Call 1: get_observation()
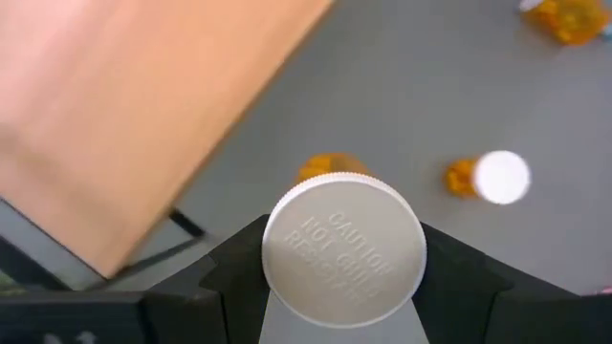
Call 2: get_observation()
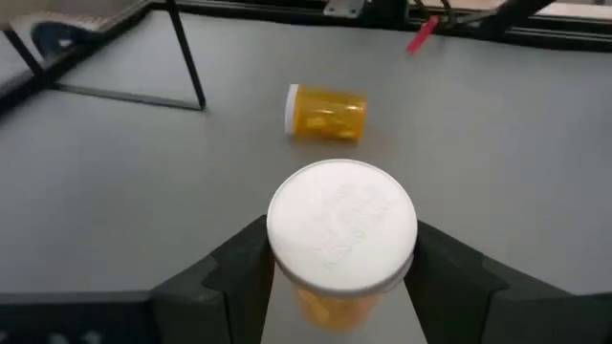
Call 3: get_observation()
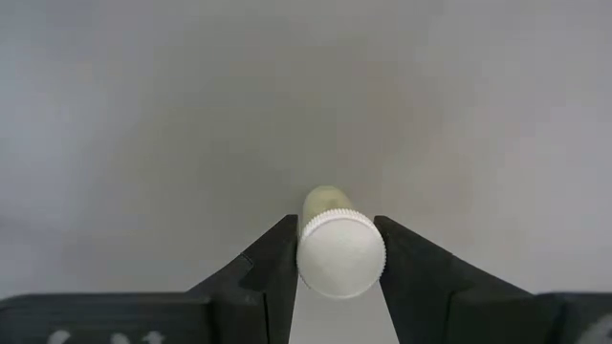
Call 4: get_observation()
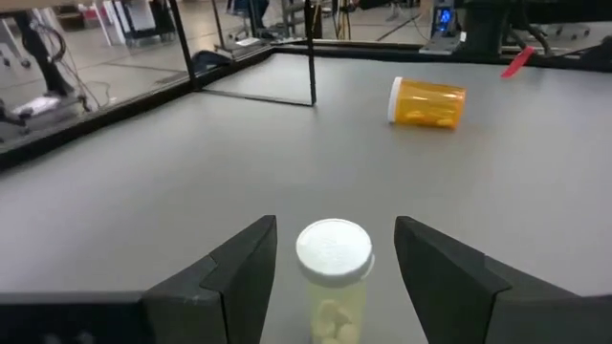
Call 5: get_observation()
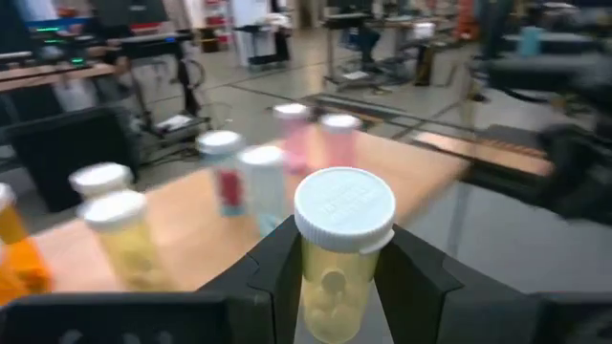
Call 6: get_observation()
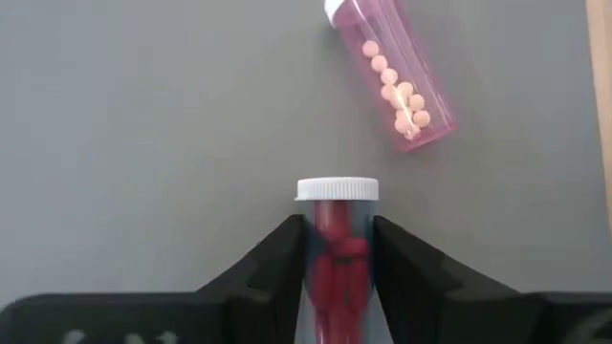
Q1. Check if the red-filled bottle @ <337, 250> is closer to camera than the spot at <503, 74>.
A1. yes

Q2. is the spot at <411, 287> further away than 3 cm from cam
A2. yes

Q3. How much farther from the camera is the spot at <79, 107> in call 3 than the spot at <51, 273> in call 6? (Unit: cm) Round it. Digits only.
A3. 5

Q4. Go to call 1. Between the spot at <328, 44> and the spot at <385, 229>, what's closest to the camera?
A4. spot at <385, 229>

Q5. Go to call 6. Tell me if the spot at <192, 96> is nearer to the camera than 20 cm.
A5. yes

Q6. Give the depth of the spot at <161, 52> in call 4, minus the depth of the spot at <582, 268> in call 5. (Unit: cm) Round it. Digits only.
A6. 416

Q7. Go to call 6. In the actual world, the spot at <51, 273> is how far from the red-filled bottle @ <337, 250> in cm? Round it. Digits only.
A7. 9

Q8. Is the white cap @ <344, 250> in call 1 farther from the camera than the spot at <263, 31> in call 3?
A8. no

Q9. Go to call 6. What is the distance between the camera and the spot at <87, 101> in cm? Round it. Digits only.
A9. 11

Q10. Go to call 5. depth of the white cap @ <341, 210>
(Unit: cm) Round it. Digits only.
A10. 8

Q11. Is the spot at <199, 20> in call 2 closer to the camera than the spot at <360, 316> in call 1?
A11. no

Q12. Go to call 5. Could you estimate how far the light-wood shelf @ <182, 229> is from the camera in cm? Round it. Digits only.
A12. 23

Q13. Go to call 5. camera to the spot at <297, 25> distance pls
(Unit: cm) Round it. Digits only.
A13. 599

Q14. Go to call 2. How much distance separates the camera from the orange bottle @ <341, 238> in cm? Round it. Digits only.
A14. 9

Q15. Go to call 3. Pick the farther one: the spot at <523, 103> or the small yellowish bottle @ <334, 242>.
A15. spot at <523, 103>

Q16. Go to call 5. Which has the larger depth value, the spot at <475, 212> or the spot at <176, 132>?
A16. spot at <176, 132>

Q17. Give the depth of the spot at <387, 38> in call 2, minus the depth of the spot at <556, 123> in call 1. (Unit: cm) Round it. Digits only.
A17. 9

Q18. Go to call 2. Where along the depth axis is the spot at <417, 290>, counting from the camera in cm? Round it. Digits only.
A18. 9

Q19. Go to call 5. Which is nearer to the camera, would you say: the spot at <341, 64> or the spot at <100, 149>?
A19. spot at <100, 149>

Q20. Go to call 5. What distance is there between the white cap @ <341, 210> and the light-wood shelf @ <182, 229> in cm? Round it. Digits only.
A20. 19

